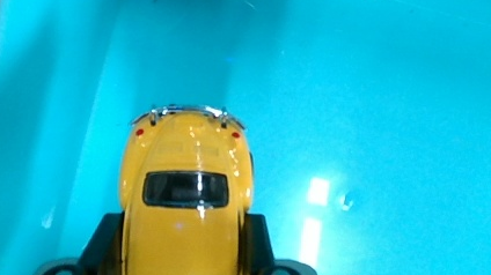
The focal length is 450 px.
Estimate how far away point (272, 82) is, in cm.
23.7
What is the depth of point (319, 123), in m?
0.237
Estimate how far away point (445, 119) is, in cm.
23.3
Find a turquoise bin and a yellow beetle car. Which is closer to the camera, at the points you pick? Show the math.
Turquoise bin: pixel (391, 41), depth: about 23.2 cm
Yellow beetle car: pixel (185, 171), depth: about 14.3 cm
Compare the depths: 14.3 < 23.2
Closer: yellow beetle car
